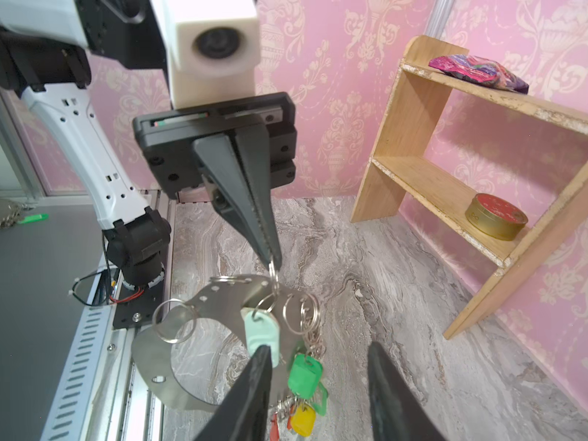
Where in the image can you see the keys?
(261, 332)

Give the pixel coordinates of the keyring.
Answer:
(226, 301)

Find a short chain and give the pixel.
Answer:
(316, 335)

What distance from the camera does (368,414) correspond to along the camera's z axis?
1.293ft

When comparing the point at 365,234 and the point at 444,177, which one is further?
the point at 365,234

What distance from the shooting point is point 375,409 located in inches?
2.87

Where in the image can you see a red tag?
[273, 423]

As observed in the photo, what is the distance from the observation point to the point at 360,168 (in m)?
0.934

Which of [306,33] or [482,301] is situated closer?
[482,301]

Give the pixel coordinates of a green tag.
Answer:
(305,372)

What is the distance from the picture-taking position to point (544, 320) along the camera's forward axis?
0.497 metres

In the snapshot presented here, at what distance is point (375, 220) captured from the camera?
2.654ft

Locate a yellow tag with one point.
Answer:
(303, 420)

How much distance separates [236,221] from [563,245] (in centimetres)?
65.7

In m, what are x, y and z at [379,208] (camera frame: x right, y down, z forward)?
(0.286, -0.038, 0.794)

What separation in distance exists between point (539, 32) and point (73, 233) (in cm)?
109.1

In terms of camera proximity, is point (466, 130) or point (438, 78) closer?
point (438, 78)

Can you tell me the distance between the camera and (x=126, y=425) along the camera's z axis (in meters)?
0.361

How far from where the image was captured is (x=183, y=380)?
40.5 cm

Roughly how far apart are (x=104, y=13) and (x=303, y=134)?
622 millimetres

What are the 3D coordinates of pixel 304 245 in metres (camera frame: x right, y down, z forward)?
(0.032, 0.063, 0.671)

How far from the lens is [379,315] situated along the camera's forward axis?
0.535m

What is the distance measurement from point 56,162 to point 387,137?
0.816 m
